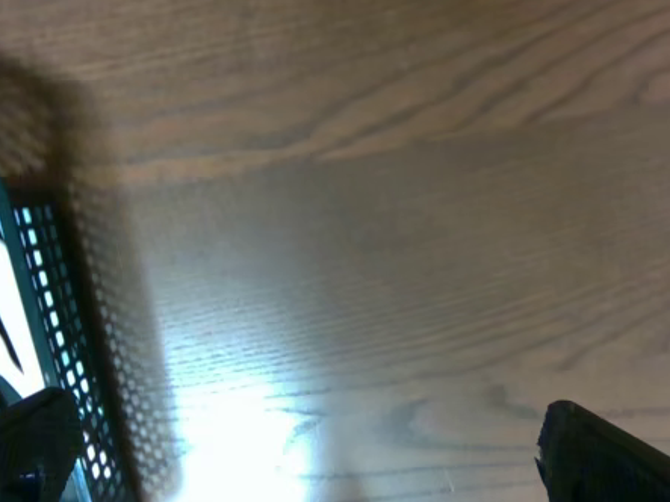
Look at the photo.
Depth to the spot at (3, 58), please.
It's roughly 300 mm from the lens.
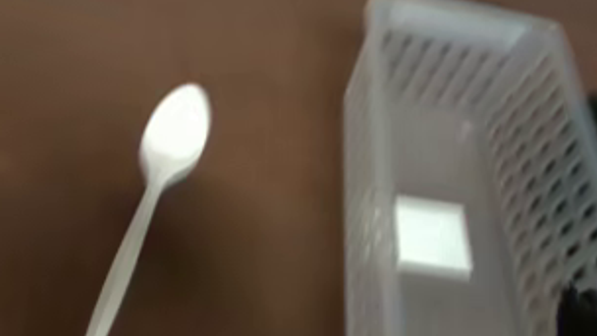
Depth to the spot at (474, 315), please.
It's roughly 388 mm from the lens.
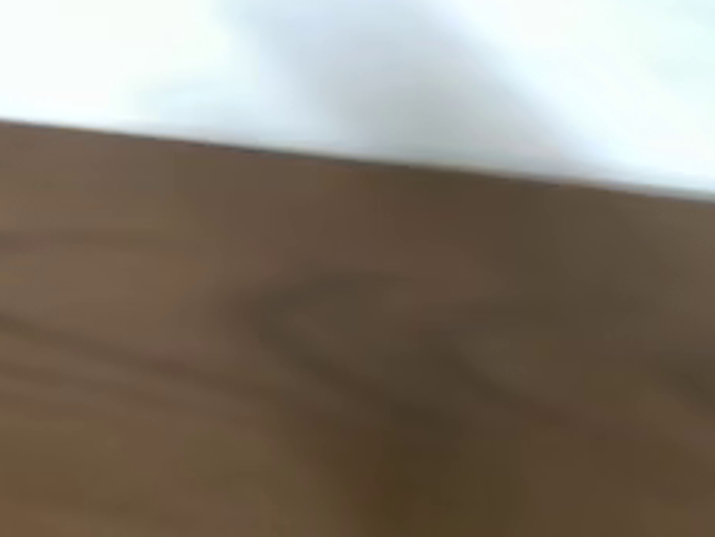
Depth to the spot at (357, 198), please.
It's roughly 520 mm from the lens.
